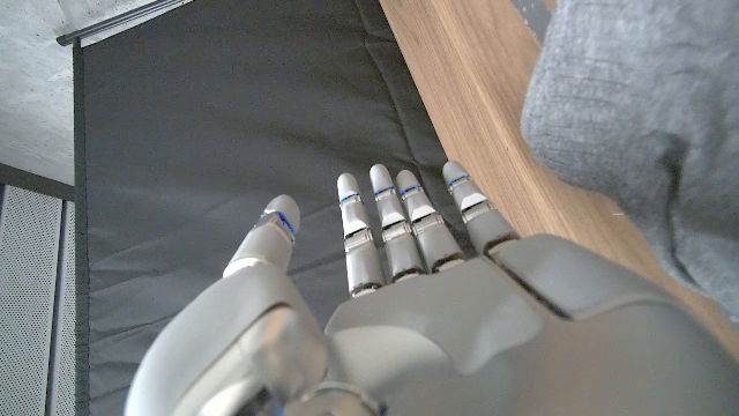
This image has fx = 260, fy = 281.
[request] Say the depth of the cloth near column 635, row 127.
A) 274 millimetres
B) 473 millimetres
C) 159 millimetres
D) 92 millimetres
[reply] D)
[request] Say the depth of the surface at column 357, row 89.
A) 792 millimetres
B) 1219 millimetres
C) 515 millimetres
[reply] C)
[request] Say the depth of the surface at column 181, row 20.
A) 1413 millimetres
B) 456 millimetres
C) 969 millimetres
D) 665 millimetres
[reply] D)
[request] Say the depth of the surface at column 473, row 69.
A) 585 millimetres
B) 275 millimetres
[reply] B)
[request] Say the depth of the surface at column 419, row 88.
A) 268 millimetres
B) 475 millimetres
C) 151 millimetres
[reply] B)
